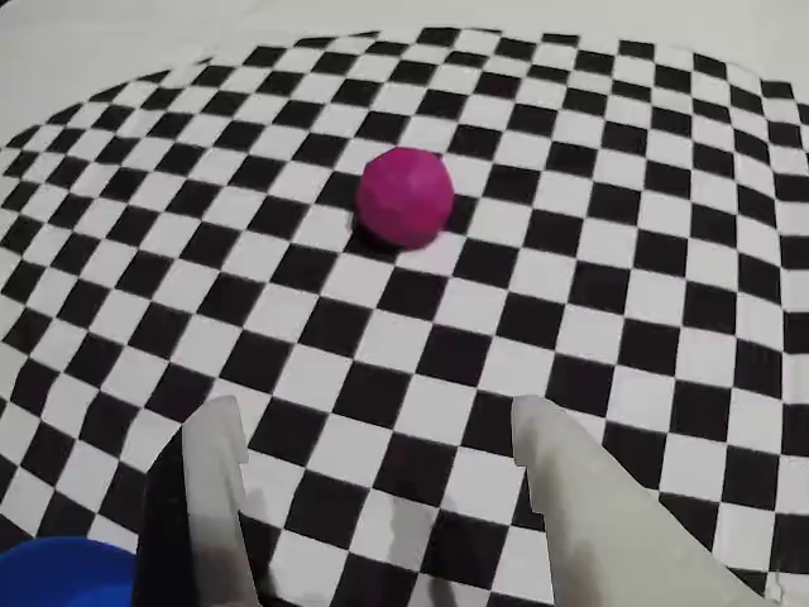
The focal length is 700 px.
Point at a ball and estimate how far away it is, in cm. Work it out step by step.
Pixel: (405, 195)
Edge pixels: (386, 243), (423, 150)
Span in pixels = √((423 − 386)² + (243 − 150)²) = 100 px
Actual span ≈ 3.4 cm
Depth = focal length × actual span ÷ span in pixels = 700 × 3.4 ÷ 100 = 23.8 cm
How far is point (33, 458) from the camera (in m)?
0.190
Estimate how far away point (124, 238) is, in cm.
24.9
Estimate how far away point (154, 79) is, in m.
0.319
